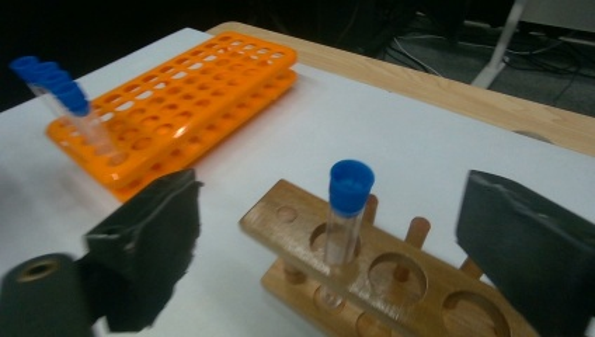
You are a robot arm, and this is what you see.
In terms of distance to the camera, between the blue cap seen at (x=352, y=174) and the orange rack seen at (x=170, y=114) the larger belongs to the orange rack.
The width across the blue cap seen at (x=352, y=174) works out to 14 mm.
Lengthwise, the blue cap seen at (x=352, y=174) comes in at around 20 mm.
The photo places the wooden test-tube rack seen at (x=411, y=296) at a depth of 121 mm.
